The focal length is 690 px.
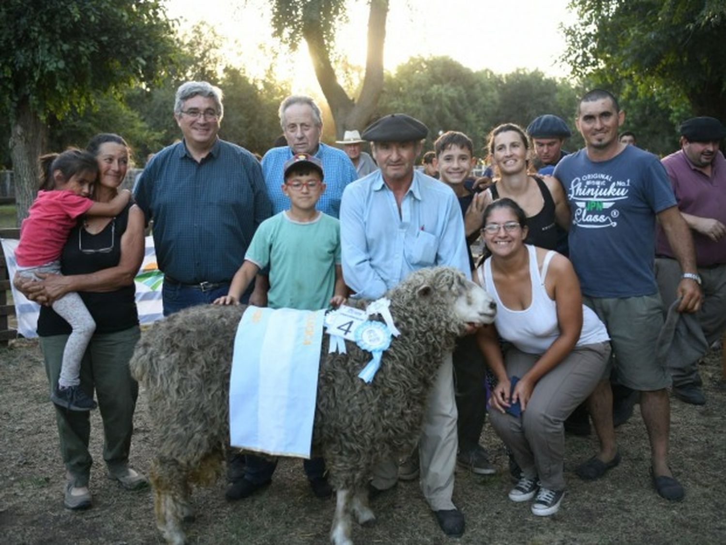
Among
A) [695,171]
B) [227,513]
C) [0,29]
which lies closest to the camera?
[227,513]

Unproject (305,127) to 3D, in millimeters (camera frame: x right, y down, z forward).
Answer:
(-420, -1054, 4980)

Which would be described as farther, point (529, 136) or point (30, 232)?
point (529, 136)

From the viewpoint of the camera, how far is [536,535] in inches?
165

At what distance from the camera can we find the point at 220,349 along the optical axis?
3.91 metres

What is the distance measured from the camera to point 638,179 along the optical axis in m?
4.61

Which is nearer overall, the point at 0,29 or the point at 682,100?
the point at 0,29

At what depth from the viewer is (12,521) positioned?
446cm

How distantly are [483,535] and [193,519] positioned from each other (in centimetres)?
184

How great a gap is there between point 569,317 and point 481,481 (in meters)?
1.49

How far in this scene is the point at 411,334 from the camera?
3.99 meters

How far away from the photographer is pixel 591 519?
4395 millimetres

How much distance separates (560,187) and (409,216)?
134 centimetres

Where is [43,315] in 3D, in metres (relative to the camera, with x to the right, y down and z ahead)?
(-2.10, 0.28, 4.49)

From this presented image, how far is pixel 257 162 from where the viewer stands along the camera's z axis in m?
4.95

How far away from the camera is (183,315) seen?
13.2 feet

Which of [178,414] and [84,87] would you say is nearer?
[178,414]

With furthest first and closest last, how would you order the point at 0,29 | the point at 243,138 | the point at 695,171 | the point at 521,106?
the point at 521,106 > the point at 243,138 > the point at 0,29 > the point at 695,171

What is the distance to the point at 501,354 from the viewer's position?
4848 millimetres

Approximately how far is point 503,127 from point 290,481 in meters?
2.99

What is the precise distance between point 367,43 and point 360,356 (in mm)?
16422

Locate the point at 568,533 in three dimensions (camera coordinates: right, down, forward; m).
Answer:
(1.27, 1.61, 4.21)

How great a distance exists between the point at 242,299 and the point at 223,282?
20 centimetres
